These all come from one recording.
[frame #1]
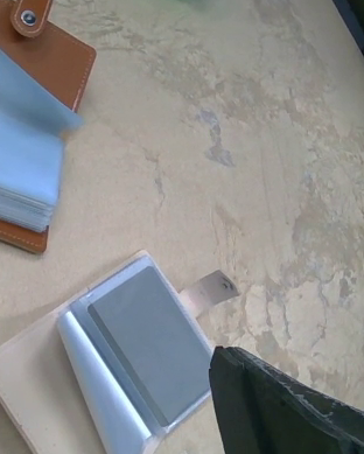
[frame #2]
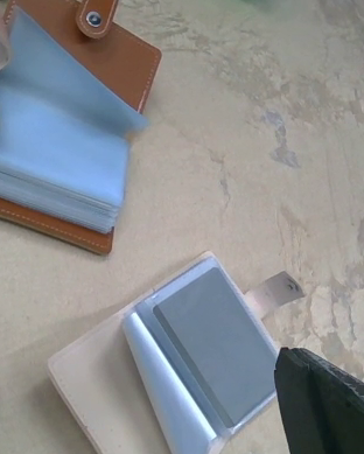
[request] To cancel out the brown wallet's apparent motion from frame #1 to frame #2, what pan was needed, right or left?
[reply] right
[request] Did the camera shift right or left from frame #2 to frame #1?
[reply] right
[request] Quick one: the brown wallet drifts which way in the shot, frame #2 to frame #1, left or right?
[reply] left
